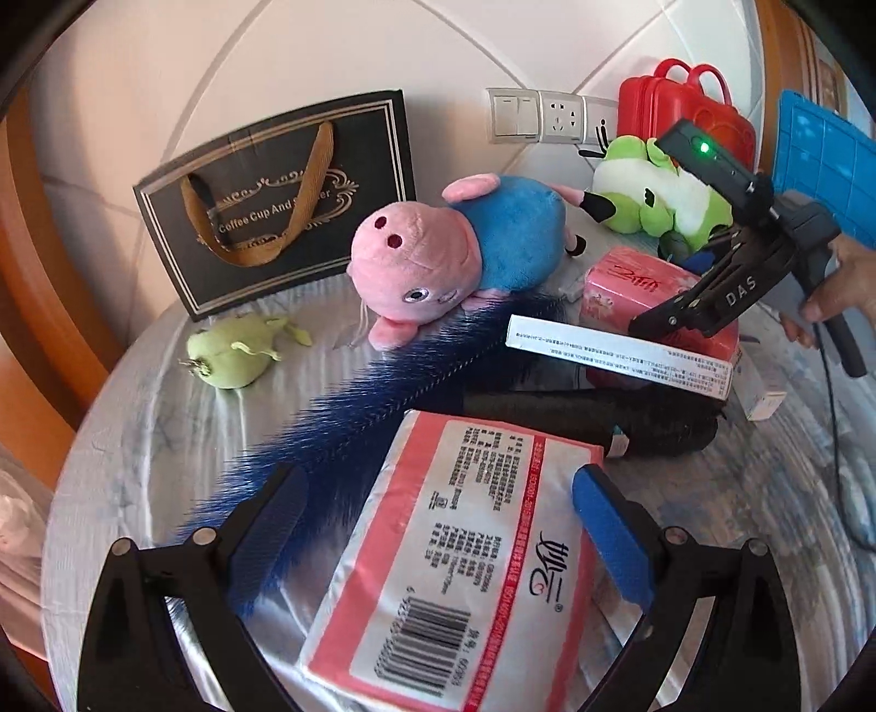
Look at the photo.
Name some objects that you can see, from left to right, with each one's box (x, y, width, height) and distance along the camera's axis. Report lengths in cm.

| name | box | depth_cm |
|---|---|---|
| green plush toy | [180, 313, 132, 76] | 19.5 |
| red and white tissue pack | [298, 411, 305, 301] | 8.9 |
| pink pig plush toy | [347, 174, 267, 177] | 18.3 |
| small white box | [506, 315, 227, 85] | 14.2 |
| pink box | [580, 246, 159, 117] | 19.1 |
| green plush toy | [591, 136, 142, 115] | 28.5 |

